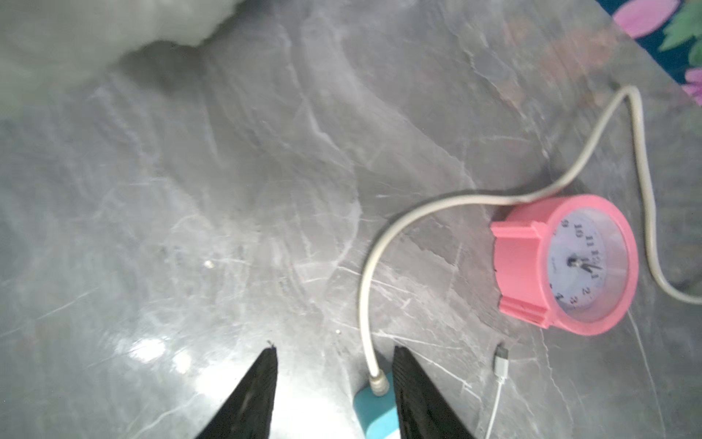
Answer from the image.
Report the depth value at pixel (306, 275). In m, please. Around 0.186 metres
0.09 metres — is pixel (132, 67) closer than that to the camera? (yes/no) No
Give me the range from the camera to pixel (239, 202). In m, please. Around 0.179 metres
